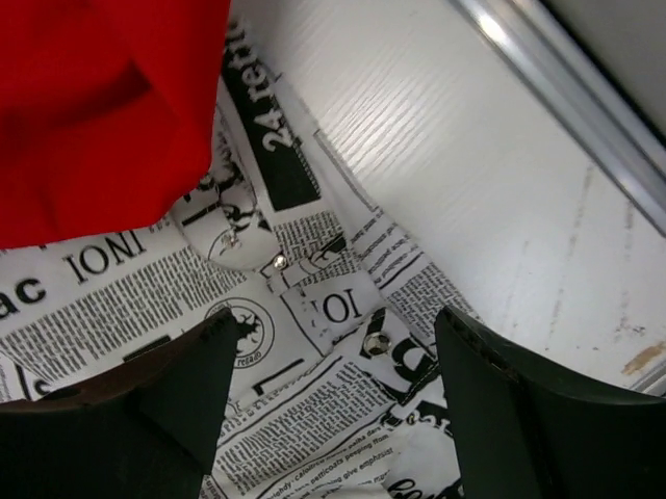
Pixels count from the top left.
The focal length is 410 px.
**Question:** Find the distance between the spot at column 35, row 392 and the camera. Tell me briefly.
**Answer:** Roughly 26.1 centimetres from the viewpoint.

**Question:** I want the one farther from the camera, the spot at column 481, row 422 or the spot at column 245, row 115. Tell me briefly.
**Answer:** The spot at column 245, row 115 lies farther out.

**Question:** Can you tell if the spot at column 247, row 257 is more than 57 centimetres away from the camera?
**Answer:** nope

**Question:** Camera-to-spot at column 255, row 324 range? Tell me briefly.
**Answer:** Estimated at 25.7 centimetres.

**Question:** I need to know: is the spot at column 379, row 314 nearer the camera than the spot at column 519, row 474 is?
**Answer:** nope

